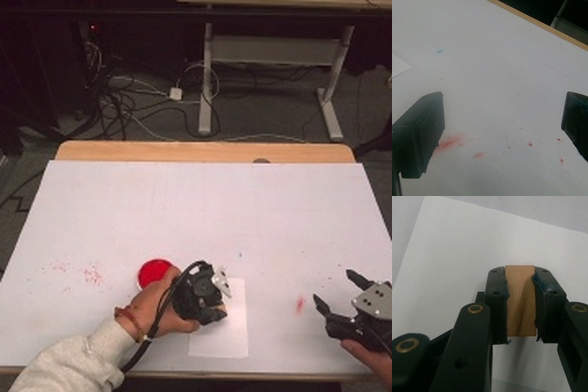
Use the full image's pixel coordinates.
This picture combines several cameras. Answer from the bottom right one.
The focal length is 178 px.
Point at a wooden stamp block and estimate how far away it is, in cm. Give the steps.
Location: (520, 300)
Edge pixels: (519, 265), (521, 335)
Apparent size = √((521 − 519)² + (335 − 265)²) = 70 px
Actual size ≈ 3.9 cm
Depth = focal length × actual size / apparent size = 178 × 3.9 / 70 = 9.9 cm
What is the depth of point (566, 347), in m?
0.08
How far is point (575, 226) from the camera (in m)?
0.12
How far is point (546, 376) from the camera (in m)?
0.10
